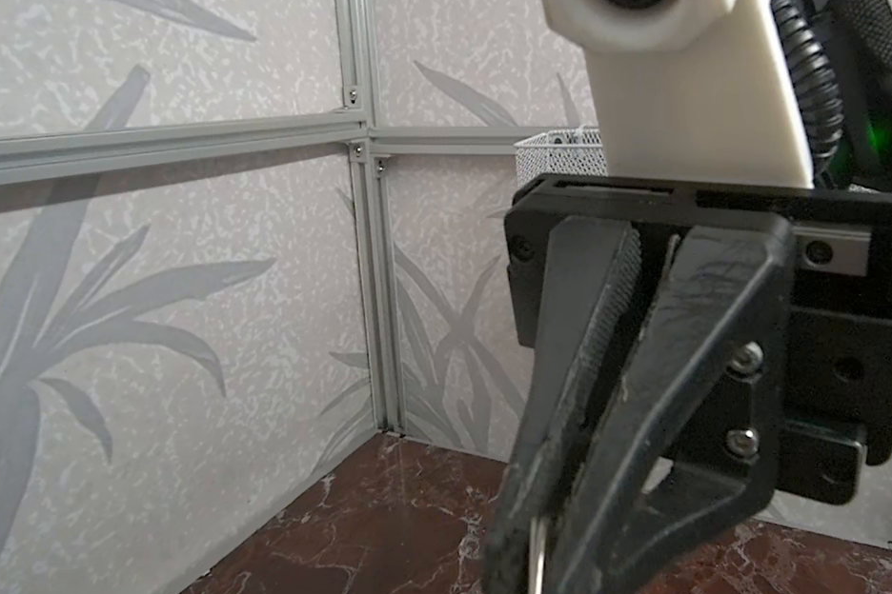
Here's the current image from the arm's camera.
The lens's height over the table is 42 cm.
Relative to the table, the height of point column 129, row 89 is 42 cm.
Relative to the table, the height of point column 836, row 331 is 37 cm.
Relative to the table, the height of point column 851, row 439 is 35 cm.
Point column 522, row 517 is 36 cm above the table.
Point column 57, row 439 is 16 cm above the table.
